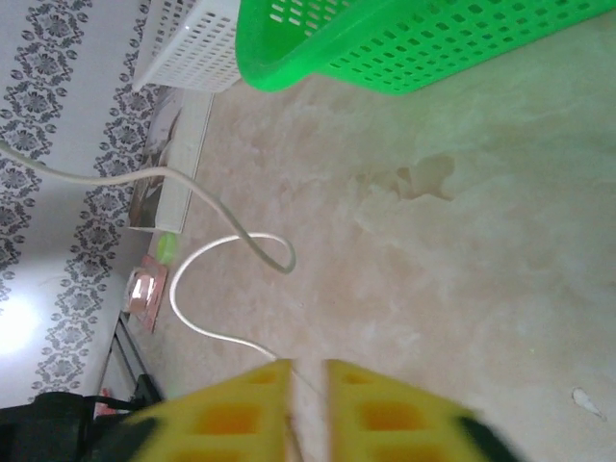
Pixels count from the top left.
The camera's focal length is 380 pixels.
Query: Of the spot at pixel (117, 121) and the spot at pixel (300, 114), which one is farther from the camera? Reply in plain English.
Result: I'd go with the spot at pixel (117, 121).
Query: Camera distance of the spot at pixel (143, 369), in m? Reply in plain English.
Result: Maybe 0.519 m.
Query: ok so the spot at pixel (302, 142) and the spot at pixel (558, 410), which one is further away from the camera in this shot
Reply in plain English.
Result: The spot at pixel (302, 142), by depth.
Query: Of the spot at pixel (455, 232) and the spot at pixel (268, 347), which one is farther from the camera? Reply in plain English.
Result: the spot at pixel (268, 347)
